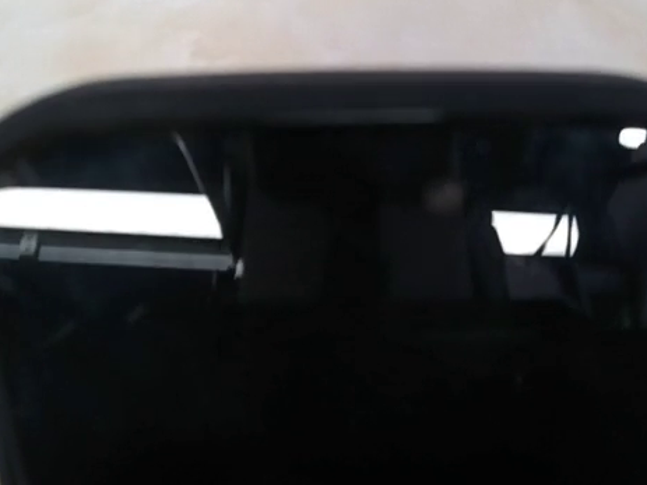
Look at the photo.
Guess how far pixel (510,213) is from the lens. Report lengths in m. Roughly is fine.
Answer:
0.14 m.
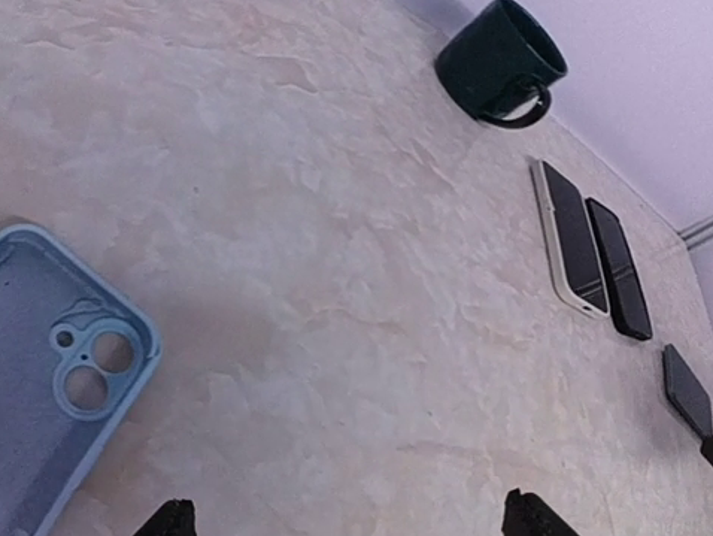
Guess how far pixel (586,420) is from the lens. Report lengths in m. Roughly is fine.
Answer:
0.36 m.
